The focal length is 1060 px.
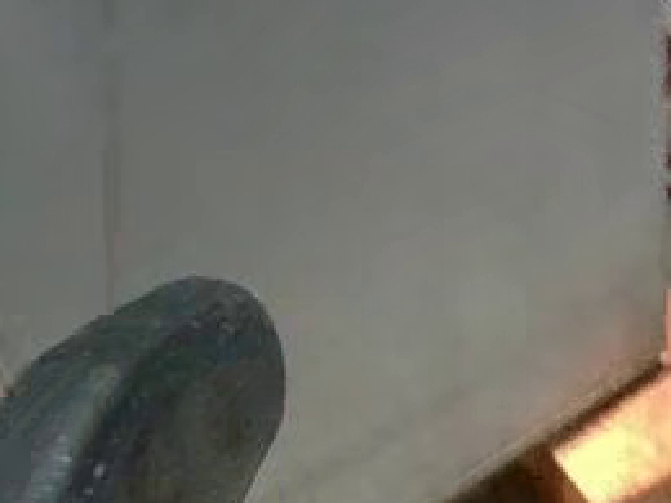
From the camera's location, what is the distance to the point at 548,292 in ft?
2.38

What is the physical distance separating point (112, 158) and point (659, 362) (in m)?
0.52

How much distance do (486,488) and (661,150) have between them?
40.3 centimetres

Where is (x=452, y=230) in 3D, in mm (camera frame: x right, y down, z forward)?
(73, -12, 645)

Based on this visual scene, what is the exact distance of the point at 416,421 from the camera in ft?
2.33

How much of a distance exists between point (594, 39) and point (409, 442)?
0.971 feet

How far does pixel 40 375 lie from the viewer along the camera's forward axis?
0.266 ft

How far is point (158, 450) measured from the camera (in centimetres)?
7.7

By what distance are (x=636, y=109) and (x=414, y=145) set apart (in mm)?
182

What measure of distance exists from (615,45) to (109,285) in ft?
1.10

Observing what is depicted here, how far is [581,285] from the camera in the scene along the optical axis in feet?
2.44

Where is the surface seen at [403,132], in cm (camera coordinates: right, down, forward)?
(3.9, -6.6, 59.0)

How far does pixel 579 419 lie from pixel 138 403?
0.78 m

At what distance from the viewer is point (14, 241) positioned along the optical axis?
514mm

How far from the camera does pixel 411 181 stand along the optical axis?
60.9cm

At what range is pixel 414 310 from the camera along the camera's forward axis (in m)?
0.66

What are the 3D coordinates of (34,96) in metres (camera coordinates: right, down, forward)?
(-0.127, -0.067, 0.486)

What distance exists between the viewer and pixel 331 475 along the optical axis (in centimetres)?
69.4
